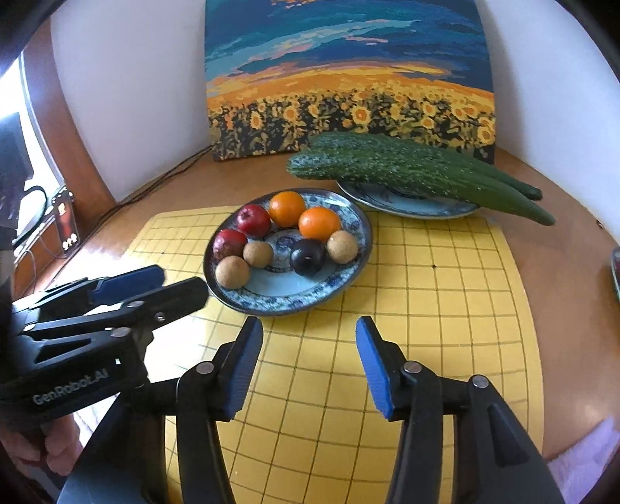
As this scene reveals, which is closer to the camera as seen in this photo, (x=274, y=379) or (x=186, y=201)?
(x=274, y=379)

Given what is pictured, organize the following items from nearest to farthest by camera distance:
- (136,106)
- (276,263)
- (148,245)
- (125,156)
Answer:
1. (276,263)
2. (148,245)
3. (136,106)
4. (125,156)

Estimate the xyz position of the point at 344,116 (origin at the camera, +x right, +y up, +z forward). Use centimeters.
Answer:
(5.1, 21.7, 31.1)

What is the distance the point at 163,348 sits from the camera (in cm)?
16.3

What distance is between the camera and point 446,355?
0.423ft

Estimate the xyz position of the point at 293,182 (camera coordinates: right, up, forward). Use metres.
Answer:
(-0.022, 0.101, 0.300)

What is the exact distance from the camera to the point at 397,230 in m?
0.208

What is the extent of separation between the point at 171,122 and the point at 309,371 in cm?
54.4

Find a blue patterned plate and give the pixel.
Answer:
(344,216)

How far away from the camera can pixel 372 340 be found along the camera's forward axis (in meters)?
0.093

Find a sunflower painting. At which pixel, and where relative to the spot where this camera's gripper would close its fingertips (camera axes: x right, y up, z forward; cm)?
(348, 78), offset (5.5, 30.9, 14.8)

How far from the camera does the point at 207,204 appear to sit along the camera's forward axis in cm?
30.6

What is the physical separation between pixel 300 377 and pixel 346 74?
382mm

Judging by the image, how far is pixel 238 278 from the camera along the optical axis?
175mm

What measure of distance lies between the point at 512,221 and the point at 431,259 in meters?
0.135

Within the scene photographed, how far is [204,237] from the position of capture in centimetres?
24.9

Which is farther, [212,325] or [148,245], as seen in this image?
[148,245]

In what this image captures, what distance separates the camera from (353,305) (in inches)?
6.58

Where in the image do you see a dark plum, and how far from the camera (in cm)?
(307, 256), 16.9 cm

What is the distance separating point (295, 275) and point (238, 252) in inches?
1.99
